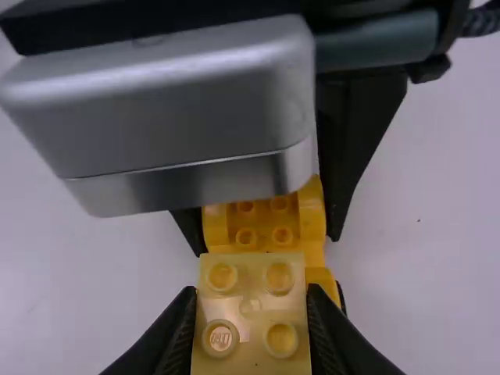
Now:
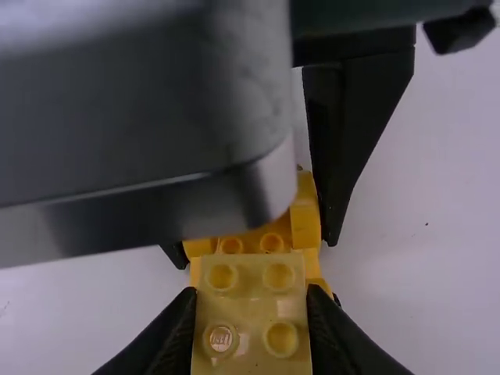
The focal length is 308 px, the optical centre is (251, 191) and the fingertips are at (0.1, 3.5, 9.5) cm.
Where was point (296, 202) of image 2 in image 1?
[305, 199]
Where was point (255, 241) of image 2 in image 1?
[268, 233]
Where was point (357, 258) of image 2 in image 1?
[357, 252]
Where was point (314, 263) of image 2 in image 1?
[319, 257]
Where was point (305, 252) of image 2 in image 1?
[307, 250]
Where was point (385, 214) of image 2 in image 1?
[381, 214]
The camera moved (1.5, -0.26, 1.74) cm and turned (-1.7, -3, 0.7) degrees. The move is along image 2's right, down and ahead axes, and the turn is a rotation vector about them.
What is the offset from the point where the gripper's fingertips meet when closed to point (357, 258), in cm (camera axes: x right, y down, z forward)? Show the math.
Same point in image 1: (357, 252)
Lens distortion: small
Without the rotation = (357, 252) rotated by (1.7, 3, -0.7) degrees = (375, 242)
Disparity in x = 375 - 357 = 18 px
Pixels from centre = 375 - 251 = 124 px
Depth = (focal length · move right - pixels from centre · move ahead) / disparity = (308 · 1.5 - 124 · 1.74) / 18 = (462 - 215.76) / 18 = 246.24 / 18 = 13.7 cm
Right of the camera = (x - centre x) · depth / focal length = (357 - 251) · 13.7 / 308 = 4.7 cm
Down from the camera = (y - centre y) · depth / focal length = (258 - 191) · 13.7 / 308 = 3.0 cm
Offset = (right, down, depth) - fingertips = (4.7, 3.0, 13.7) - (0.1, 3.5, 9.5) = (4.6, -0.5, 4.2) cm
If I closed now, would that point be between the fingertips? no
